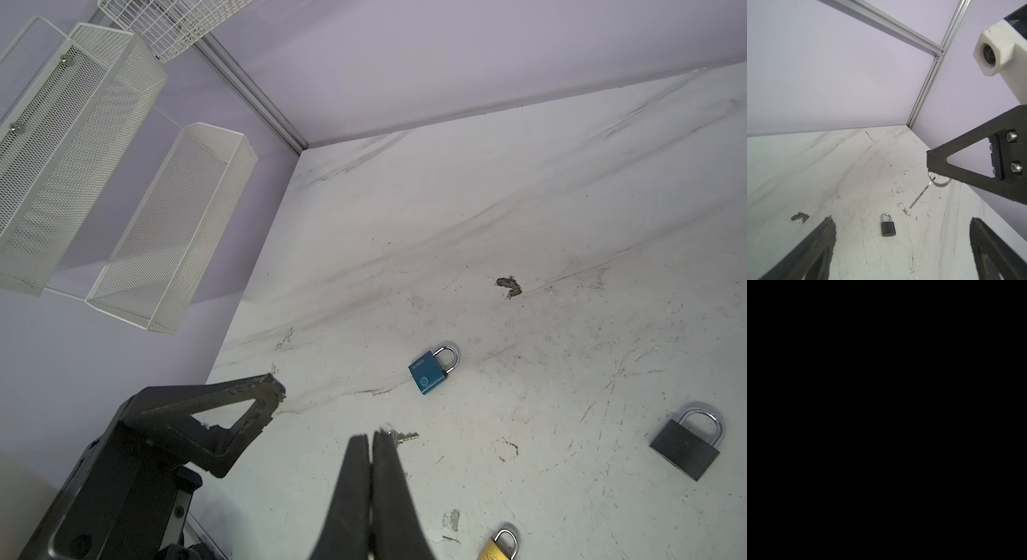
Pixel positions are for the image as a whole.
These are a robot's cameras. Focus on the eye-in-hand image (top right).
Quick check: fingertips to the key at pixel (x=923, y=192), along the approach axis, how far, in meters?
~0.328 m
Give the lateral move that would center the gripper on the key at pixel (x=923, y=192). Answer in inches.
right: 2.6 in
